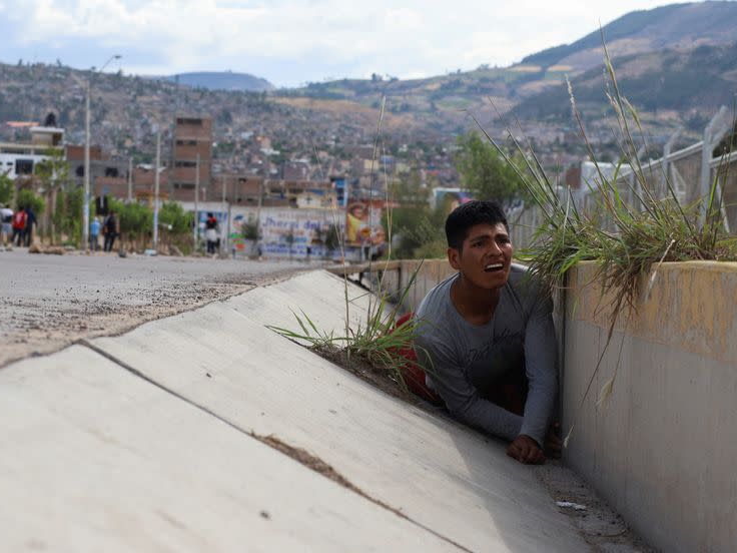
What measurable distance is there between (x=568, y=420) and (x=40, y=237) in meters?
55.9

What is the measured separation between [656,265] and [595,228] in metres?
1.21

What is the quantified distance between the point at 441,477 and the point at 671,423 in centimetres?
98

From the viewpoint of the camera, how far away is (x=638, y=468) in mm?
4555

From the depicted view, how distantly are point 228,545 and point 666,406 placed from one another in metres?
2.11

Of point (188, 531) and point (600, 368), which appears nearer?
point (188, 531)

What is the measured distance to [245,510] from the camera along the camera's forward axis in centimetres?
286

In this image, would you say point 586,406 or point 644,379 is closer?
point 644,379

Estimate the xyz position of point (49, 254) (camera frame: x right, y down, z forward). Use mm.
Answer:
(-7551, -510, 27412)

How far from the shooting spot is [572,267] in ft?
19.6

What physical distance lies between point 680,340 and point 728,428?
1.93 ft

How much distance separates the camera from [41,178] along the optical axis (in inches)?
2462

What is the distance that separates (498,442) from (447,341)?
625 mm

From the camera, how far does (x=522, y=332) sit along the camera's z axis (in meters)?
6.32

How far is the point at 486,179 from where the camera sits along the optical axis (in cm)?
5484

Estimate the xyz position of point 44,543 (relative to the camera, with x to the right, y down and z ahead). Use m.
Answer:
(-0.61, 0.51, 2.19)

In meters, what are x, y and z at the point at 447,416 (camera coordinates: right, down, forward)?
(0.45, 0.80, 6.60)

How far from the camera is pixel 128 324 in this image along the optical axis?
4726 mm

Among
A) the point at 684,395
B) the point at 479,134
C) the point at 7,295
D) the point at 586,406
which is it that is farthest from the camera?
the point at 479,134

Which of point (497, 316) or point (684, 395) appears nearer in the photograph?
point (684, 395)

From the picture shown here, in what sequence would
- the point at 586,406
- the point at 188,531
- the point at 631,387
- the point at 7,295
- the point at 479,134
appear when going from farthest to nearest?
the point at 479,134 → the point at 7,295 → the point at 586,406 → the point at 631,387 → the point at 188,531

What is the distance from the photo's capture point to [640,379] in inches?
180

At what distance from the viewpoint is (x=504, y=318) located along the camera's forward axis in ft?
20.6
